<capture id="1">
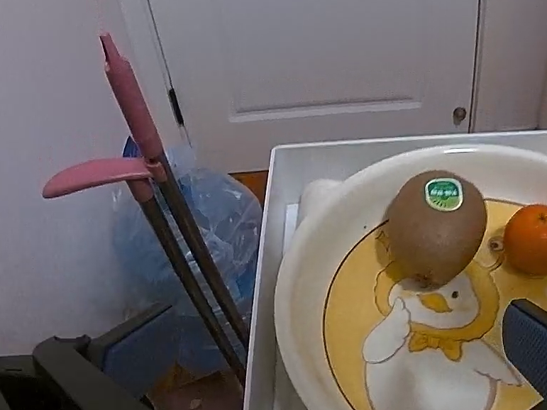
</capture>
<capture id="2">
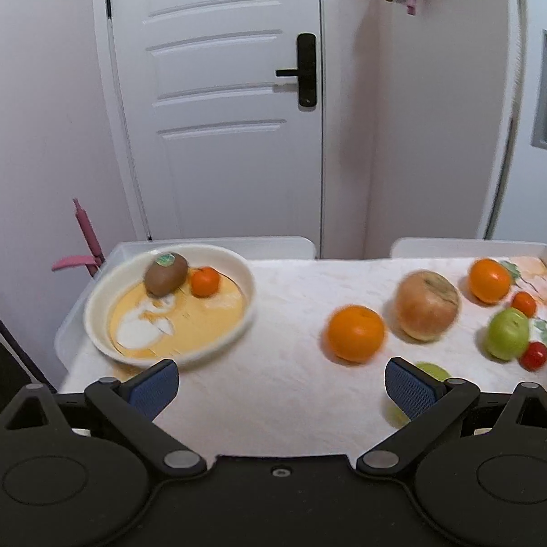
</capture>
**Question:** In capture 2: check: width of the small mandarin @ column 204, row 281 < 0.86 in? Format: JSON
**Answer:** {"value": false}

